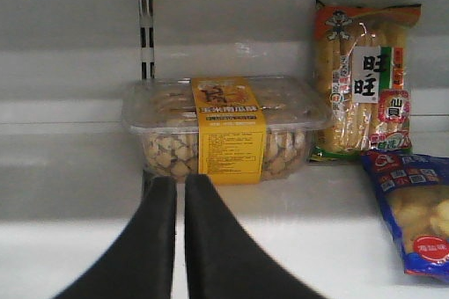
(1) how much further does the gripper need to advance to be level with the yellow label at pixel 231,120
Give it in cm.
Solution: 32.9 cm
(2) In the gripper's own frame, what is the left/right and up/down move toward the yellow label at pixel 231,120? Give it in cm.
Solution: Right 6.2 cm; down 11.9 cm
